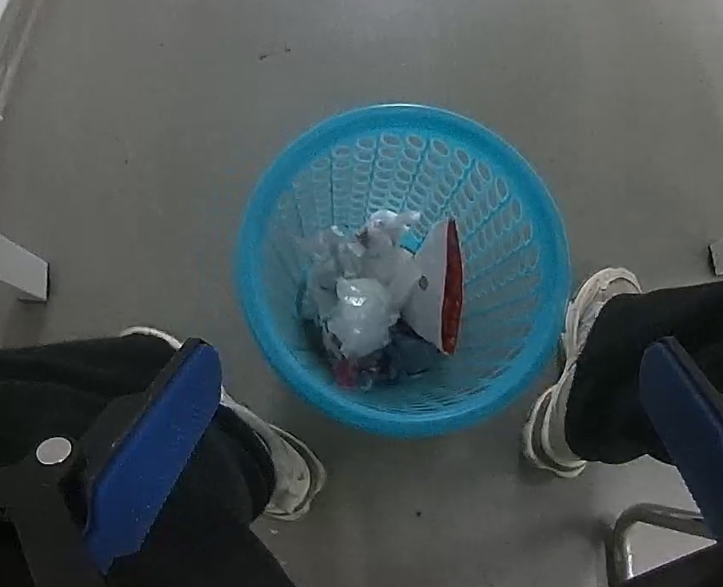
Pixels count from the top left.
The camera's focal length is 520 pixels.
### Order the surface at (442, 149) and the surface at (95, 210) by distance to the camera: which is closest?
I'd say the surface at (442, 149).

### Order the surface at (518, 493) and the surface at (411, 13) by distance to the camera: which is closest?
I'd say the surface at (518, 493).

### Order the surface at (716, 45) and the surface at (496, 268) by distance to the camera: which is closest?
I'd say the surface at (496, 268).

